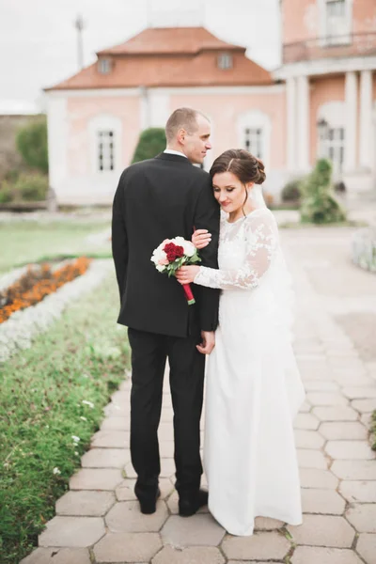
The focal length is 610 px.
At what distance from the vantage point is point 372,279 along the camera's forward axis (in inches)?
377

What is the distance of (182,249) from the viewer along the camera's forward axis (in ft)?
9.37

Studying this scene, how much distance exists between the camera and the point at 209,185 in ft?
9.66

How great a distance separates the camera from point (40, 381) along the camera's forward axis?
184 inches

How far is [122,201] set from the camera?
10.1ft

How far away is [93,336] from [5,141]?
106 feet

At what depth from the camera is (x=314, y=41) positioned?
24.8m

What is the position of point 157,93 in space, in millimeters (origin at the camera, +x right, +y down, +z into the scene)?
(-1257, -7755, 25281)

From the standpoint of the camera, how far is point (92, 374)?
5027 millimetres

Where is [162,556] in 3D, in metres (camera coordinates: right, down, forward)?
(-0.12, 1.28, 2.86)

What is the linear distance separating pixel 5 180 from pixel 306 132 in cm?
1521

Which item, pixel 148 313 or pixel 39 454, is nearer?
pixel 148 313

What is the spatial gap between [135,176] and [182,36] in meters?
26.3

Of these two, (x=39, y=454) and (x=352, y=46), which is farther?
(x=352, y=46)

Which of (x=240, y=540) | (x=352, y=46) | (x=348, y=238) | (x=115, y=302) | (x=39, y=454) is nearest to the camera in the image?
(x=240, y=540)

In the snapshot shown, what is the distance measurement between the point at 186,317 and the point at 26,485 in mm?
1299

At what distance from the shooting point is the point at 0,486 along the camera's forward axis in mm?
3246

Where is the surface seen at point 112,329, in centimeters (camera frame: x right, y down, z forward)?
(-76, 48, 620)

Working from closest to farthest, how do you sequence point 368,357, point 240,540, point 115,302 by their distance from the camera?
point 240,540 → point 368,357 → point 115,302

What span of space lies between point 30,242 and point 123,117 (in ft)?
40.8

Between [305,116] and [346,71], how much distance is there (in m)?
2.23

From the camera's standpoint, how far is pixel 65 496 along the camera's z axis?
11.2ft

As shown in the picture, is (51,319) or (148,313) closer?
(148,313)
